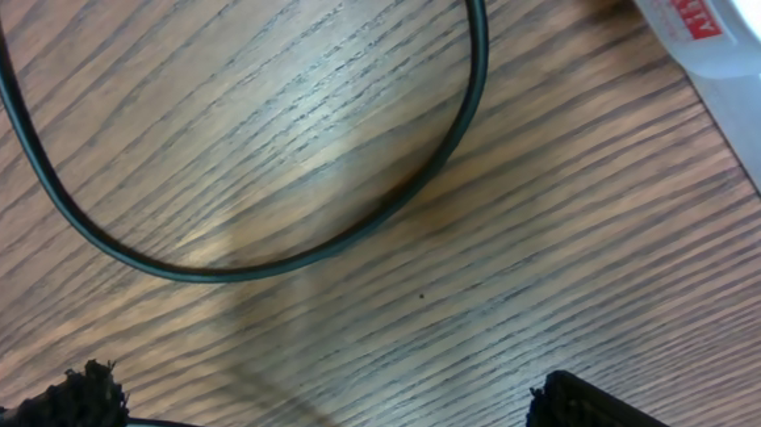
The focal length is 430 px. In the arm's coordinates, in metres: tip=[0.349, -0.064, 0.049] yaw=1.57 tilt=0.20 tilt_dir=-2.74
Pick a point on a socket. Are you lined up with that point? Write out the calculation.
Socket: at (698, 41)
Going straight down, the gripper lands at: (350, 293)
Offset right in the picture: about 0.074 m
Offset up in the picture: about 0.075 m
Picture right, in the arm's axes = (cos(yaw), sin(yaw)) = (cos(1.57), sin(1.57)) = (0.001, 1.000)
Picture up, in the arm's axes = (-sin(yaw), cos(yaw)) = (-1.000, 0.001)
Move = offset right * picture right + offset up * picture up = 0.074 * (0.001, 1.000) + 0.075 * (-1.000, 0.001) = (-0.075, 0.074) m
Goal = tip + move = (0.349, -0.064) + (-0.075, 0.074) = (0.274, 0.010) m
Distance to move = sqrt((-0.075)^2 + 0.074^2) = 0.105 m
Lined up (within 0.02 m)? 0.105 >= 0.02, so no
